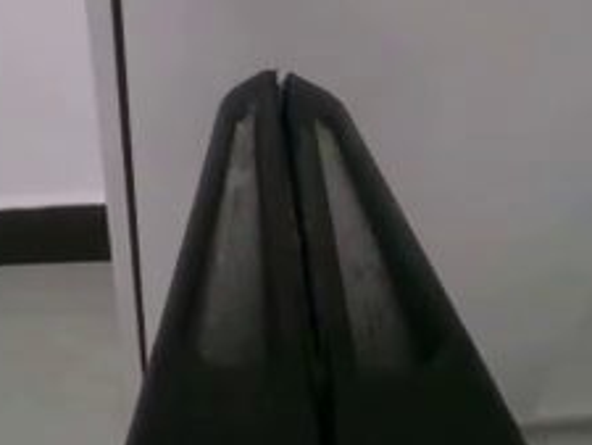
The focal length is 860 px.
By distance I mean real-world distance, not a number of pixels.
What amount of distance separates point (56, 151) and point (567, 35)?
0.49 meters

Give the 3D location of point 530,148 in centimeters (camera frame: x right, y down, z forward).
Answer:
(10.4, -3.4, 39.9)

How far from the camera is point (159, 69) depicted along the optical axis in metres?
0.32

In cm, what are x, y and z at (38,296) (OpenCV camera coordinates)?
(-23.8, 6.7, 78.7)

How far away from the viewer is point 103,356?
0.76 meters

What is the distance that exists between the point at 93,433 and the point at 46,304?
133mm

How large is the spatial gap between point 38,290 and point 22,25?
10.53 inches

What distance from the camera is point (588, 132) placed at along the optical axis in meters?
0.40

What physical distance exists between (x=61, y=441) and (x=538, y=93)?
50.4 centimetres

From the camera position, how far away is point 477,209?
1.386 ft

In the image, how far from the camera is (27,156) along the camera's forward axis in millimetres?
729

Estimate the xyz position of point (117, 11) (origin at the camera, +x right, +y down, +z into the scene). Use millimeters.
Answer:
(-63, -74, 294)

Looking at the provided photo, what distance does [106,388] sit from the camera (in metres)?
0.74

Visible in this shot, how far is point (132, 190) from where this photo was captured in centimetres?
36.2

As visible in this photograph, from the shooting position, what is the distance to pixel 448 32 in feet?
1.11

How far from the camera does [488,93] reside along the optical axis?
368mm
